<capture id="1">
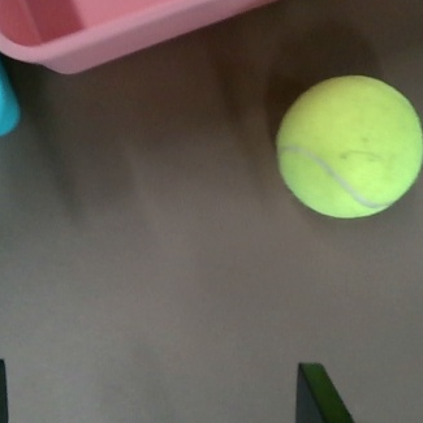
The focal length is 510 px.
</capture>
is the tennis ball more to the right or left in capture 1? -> Right.
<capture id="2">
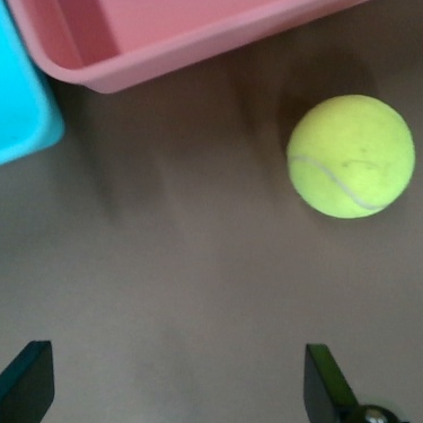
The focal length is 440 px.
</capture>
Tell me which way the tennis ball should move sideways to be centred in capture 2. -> Left.
